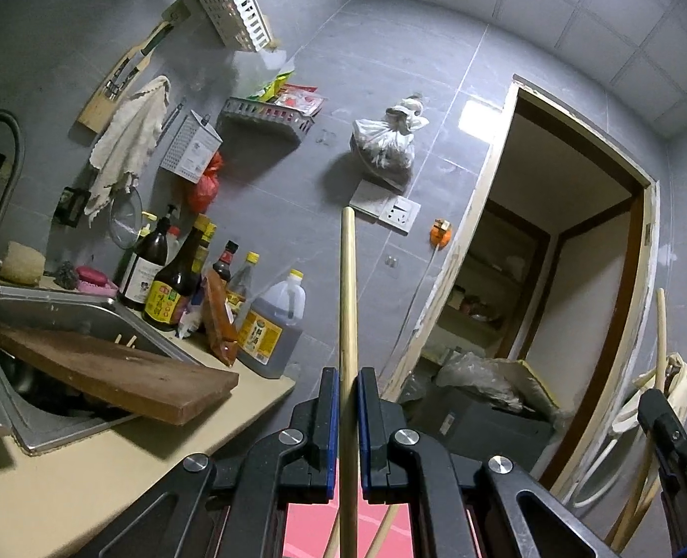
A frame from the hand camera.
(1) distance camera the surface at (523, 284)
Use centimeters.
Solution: Roughly 190.9cm from the viewpoint.
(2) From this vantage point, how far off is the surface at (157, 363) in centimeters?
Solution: The camera is 38.9cm from the surface at (157, 363).
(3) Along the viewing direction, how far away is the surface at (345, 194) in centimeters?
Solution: 79.7cm.
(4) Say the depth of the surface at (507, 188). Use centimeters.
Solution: Its depth is about 191.4cm.
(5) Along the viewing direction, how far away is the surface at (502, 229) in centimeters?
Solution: Estimated at 203.4cm.
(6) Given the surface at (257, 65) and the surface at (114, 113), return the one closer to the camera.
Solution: The surface at (114, 113), by the look of it.
